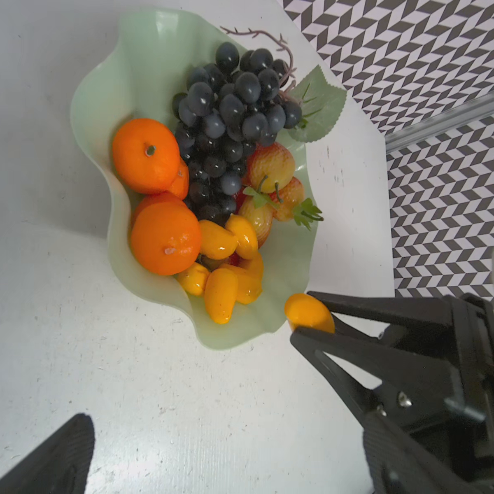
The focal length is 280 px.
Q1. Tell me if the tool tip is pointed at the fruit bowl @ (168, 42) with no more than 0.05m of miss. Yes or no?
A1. No.

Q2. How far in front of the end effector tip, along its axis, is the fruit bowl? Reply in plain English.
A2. The gripper's remaining advance to be level with the fruit bowl is 0.166m.

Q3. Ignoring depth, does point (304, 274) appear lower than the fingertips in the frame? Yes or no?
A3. No.

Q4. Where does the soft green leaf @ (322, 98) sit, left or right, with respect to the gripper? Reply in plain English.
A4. To grasp the soft green leaf @ (322, 98), the jaws have to slide right.

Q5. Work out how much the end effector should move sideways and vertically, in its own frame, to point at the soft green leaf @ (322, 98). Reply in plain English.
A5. To center the soft green leaf @ (322, 98) on the tool axis, the gripper moves 0.091m right and 0.098m up.

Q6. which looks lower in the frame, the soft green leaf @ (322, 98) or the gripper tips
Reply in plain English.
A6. The gripper tips are lower in the frame.

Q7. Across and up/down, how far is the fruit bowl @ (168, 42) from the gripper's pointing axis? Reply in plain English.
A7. Aligning the claw with the fruit bowl @ (168, 42) in the end effector's frame takes 0.030m left and 0.128m up.

